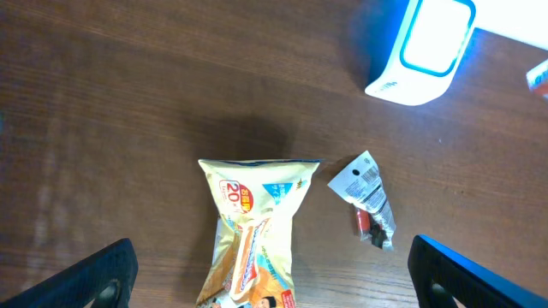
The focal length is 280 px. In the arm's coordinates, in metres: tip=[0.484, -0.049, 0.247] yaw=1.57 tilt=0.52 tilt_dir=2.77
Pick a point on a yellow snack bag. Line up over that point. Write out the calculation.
Yellow snack bag: pixel (259, 187)
Where the gripper would land: (235, 192)
Gap right in the picture ≈ 0.026 m
Gap up in the picture ≈ 0.004 m
Picture right, in the arm's axes = (cos(yaw), sin(yaw)) = (cos(1.57), sin(1.57)) = (0.001, 1.000)
Picture up, in the arm's axes = (-sin(yaw), cos(yaw)) = (-1.000, 0.001)
Move = gap right × picture right + gap up × picture up = 0.026 × (0.001, 1.000) + 0.004 × (-1.000, 0.001) = (-0.004, 0.026) m
Target = tip + move = (0.484, -0.049) + (-0.004, 0.026) = (0.480, -0.023) m
Length of the move = √((-0.004)² + 0.026²) = 0.026 m
Lined up before the move (within 0.02 m)? 0.026 ≥ 0.02, so no
